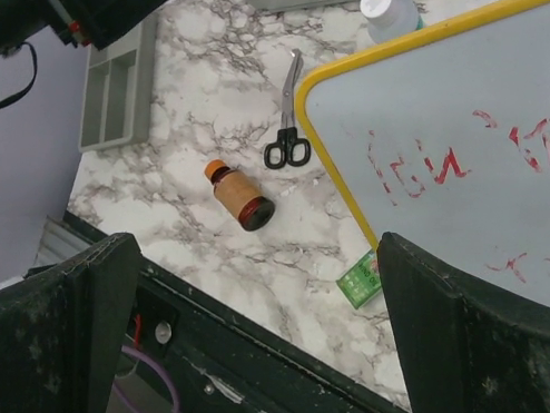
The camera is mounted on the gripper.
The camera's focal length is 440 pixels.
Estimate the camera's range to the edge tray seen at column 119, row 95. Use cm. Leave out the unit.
70.7
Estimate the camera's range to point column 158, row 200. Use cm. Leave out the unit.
64.0
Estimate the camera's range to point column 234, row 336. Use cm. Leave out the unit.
53.2
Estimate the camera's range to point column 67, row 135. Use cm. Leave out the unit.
79.1
